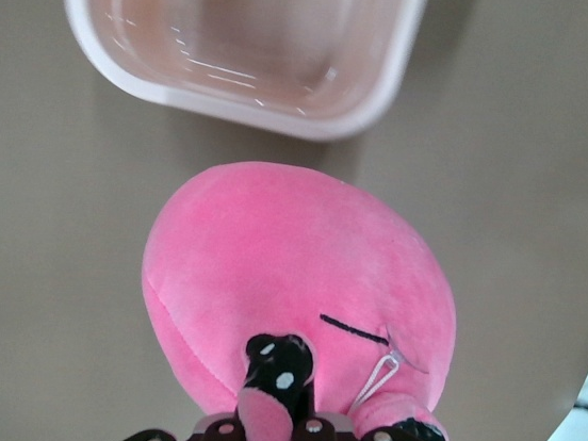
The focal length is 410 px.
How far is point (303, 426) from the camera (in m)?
0.12
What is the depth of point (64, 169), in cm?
44.4
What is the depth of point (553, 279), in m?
0.53
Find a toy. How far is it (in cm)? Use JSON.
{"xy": [281, 275], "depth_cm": 17.0}
